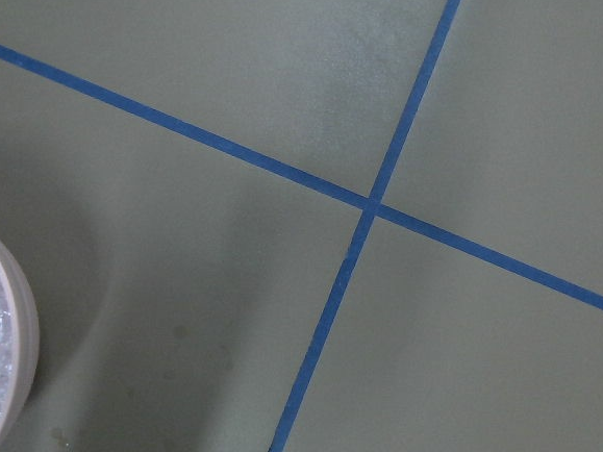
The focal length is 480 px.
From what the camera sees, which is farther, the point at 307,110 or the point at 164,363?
the point at 307,110

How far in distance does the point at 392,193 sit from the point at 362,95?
0.081 m

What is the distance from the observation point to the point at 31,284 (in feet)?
1.121

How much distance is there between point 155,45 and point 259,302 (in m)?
0.215

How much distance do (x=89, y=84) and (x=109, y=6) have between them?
66 mm

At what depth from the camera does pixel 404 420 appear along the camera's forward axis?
1.162 feet

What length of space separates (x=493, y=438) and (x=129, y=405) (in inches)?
10.45

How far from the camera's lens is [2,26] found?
1.193ft

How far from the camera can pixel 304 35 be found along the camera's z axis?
38.4 centimetres

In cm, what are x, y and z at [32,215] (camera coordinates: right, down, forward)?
(-19.6, -0.8, 34.7)

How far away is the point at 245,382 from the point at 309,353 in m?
0.051

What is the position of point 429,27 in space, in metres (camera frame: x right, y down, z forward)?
(0.104, -0.162, 0.395)

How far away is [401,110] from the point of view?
383 millimetres

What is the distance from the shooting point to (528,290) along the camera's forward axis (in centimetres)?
37.4

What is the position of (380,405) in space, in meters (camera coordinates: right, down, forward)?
(0.058, 0.132, 0.354)

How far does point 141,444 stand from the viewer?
33.5 cm

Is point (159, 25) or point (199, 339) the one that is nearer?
point (199, 339)

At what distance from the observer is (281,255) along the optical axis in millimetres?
361

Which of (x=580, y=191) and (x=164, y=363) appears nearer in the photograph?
(x=164, y=363)

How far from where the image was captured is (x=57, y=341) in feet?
1.110

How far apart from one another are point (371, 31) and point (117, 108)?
0.687 feet
